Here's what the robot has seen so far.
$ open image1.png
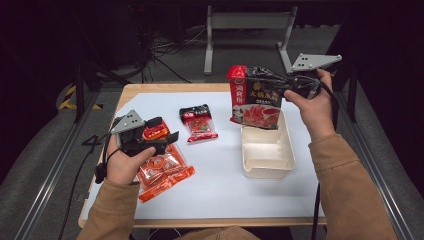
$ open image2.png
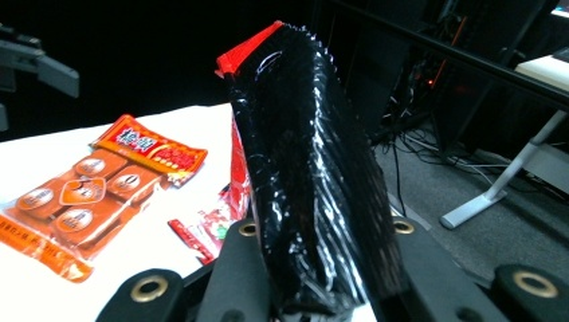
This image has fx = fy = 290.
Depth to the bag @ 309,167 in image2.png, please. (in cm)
approx. 6.4 centimetres
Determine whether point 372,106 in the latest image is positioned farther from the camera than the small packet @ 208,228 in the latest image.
yes
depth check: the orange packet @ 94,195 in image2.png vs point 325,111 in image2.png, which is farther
the orange packet @ 94,195 in image2.png
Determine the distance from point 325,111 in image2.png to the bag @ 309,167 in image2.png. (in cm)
approx. 1.6 centimetres
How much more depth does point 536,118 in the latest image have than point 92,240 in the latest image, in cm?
approx. 120.1 centimetres
